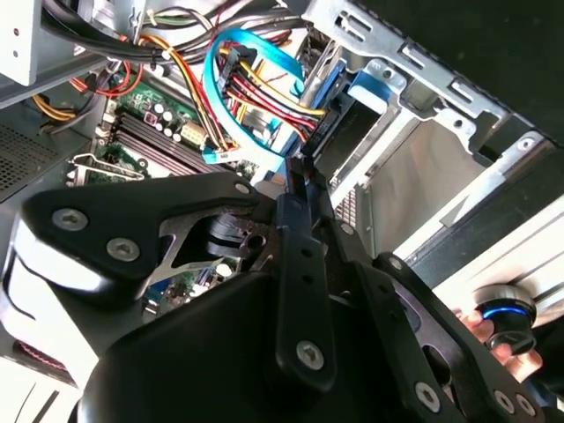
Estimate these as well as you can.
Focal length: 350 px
point (59, 372) distance from lens - 33.0 cm
camera range to point (499, 347) - 36.5 cm
point (264, 29) range from camera - 21.7 cm
point (124, 178) vs point (64, 285) closest - point (64, 285)
point (60, 382) depth value - 32.4 cm
depth reading for point (272, 212) - 12.1 cm
distance between point (264, 29) and point (64, 285) - 19.9 cm
